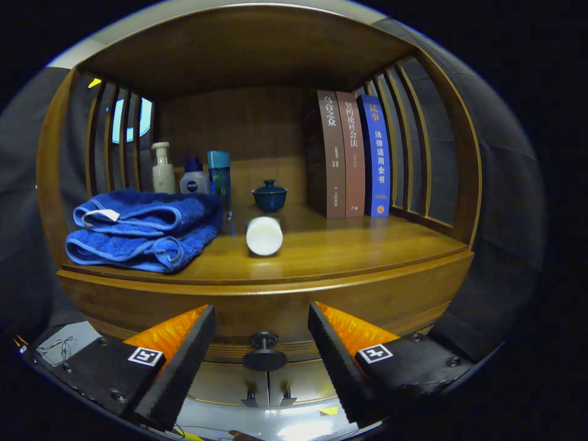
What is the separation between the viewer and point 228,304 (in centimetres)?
12.8

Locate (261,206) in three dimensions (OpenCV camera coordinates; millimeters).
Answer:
(-61, -30, 372)

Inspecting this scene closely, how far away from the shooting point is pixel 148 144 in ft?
1.18

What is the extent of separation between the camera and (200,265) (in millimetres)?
163

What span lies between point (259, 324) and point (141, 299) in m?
0.10

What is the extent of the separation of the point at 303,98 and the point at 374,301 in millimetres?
517

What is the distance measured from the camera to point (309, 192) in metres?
0.44

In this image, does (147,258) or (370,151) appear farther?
(370,151)

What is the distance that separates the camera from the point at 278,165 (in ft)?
1.51

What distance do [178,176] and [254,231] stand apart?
1.223 feet

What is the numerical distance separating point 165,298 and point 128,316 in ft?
0.21

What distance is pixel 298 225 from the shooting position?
0.29 metres

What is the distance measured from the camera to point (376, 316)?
15.4 cm

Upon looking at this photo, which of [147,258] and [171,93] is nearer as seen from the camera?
[147,258]

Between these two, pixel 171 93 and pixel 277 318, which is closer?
pixel 277 318

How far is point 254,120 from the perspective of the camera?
42.4cm

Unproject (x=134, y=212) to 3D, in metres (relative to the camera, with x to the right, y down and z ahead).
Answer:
(-0.166, -0.012, 0.162)

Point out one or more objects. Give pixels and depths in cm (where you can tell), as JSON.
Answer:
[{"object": "short white-and-blue bottle", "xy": [193, 178], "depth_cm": 33.3}, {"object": "white cylinder", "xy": [264, 236], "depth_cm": 18.2}, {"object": "dark round drawer knob", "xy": [263, 353]}, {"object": "small dark blue lidded cup", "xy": [269, 194], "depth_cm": 35.2}, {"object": "tall teal bottle", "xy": [219, 175], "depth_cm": 31.8}, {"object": "folded blue towel", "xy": [143, 229], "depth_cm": 15.0}]
